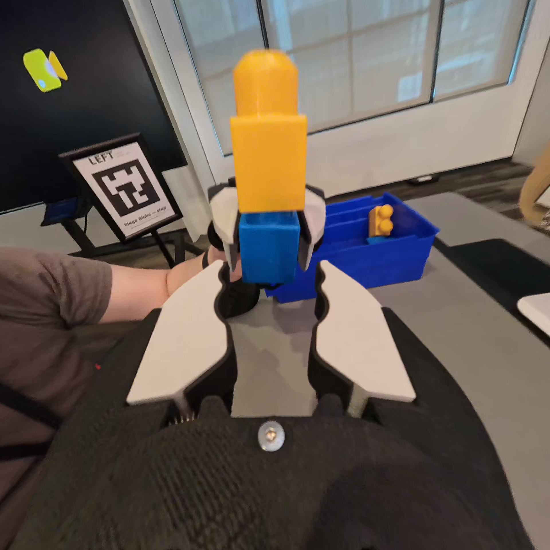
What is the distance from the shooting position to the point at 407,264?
1.299 ft

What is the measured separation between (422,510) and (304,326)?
36.1 cm

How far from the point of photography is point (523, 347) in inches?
11.32

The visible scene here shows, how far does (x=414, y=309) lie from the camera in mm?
372

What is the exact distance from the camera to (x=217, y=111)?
95.82 inches

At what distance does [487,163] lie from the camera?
2.715 metres

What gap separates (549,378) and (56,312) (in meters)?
0.640

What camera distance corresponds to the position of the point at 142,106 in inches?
45.00

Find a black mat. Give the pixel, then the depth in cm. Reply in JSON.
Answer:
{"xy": [491, 267], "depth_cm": 40.5}

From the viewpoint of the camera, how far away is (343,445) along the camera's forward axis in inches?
1.91

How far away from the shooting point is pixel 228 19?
2.066 metres

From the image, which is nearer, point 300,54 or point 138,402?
point 138,402

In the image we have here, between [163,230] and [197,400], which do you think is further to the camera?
[163,230]

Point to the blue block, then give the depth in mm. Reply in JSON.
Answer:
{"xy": [267, 249], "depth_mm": 128}

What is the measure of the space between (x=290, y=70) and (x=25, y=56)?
173.3 cm

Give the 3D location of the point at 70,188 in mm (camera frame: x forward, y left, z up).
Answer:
(1377, 1218, 515)

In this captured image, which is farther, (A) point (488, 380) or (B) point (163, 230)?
(B) point (163, 230)

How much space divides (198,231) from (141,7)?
186.2cm

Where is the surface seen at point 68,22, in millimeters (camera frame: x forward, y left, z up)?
(980, 877, 1074)
